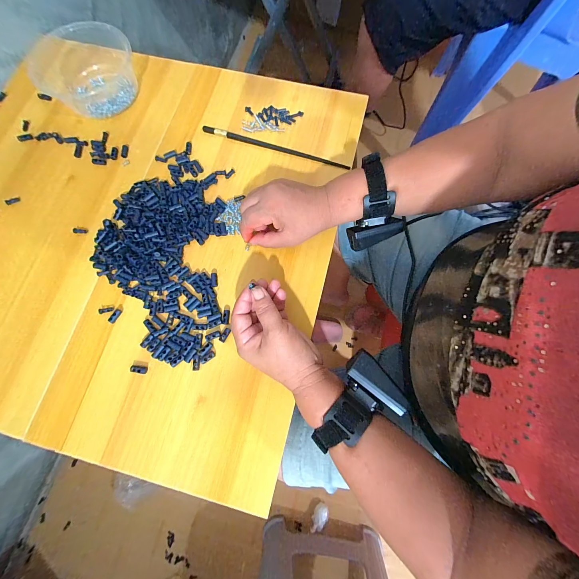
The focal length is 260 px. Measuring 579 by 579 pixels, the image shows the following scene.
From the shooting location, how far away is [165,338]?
1.042 feet

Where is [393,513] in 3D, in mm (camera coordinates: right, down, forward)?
(84, 181, 211)

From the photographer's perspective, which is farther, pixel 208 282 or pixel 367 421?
pixel 208 282

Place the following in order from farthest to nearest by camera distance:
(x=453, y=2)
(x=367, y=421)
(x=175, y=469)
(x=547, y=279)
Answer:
(x=453, y=2)
(x=175, y=469)
(x=367, y=421)
(x=547, y=279)

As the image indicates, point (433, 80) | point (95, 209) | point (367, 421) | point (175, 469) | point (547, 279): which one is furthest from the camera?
point (433, 80)

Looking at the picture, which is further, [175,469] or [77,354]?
[77,354]

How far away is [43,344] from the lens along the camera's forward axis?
1.047ft

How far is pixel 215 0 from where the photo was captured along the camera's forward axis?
84.7 centimetres

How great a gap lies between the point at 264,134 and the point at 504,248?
1.129 ft

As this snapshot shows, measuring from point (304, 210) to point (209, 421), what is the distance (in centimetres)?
26.6

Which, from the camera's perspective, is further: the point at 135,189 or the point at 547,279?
the point at 135,189

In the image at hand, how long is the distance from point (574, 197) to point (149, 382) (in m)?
0.42

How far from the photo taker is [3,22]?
15.16 inches

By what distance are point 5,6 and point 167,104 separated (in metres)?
0.26

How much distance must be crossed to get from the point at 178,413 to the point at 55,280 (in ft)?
0.78

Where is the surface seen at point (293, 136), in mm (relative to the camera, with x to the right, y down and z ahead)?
(6, -230, 390)

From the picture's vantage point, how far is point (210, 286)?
334 millimetres

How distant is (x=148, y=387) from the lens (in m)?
0.31

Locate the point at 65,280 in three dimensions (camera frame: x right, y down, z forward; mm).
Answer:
(-291, -11, 339)

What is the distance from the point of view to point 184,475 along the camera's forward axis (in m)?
0.28

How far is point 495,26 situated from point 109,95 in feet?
2.43

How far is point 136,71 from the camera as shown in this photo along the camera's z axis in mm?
413

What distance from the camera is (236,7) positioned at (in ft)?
2.98
